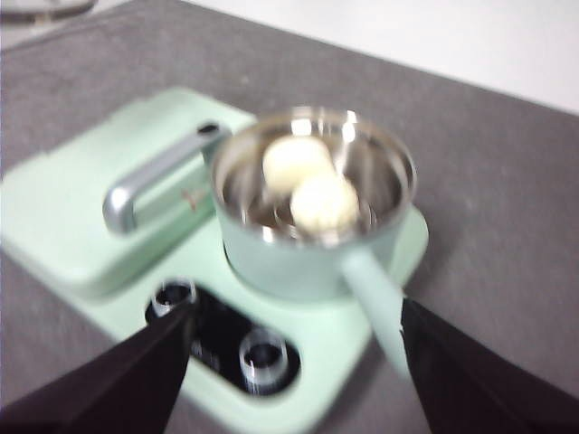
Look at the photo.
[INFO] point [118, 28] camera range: 80.3 centimetres
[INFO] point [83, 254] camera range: 31.5 centimetres
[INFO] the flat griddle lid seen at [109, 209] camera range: 31.1 centimetres
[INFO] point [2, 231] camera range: 33.5 centimetres
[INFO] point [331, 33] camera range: 76.5 centimetres
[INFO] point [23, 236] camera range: 32.9 centimetres
